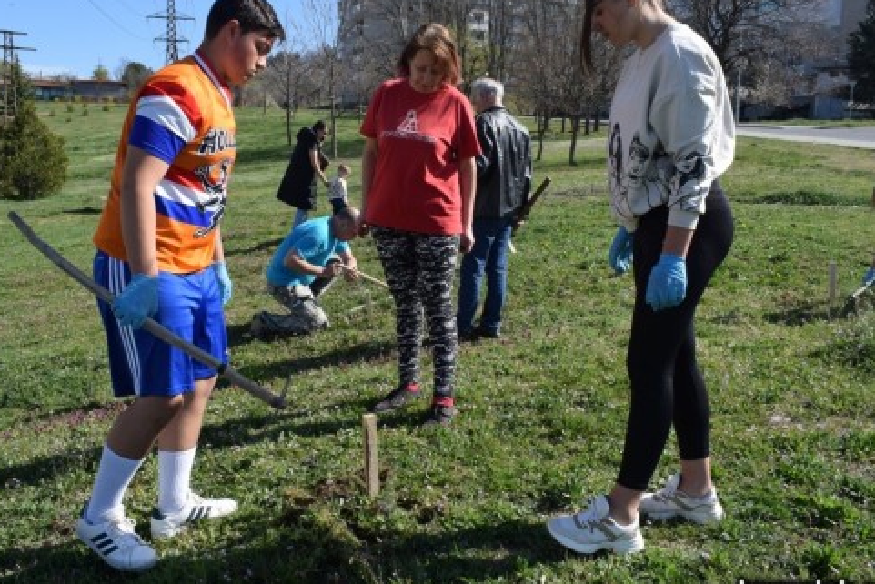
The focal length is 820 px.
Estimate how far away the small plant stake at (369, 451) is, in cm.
359.8
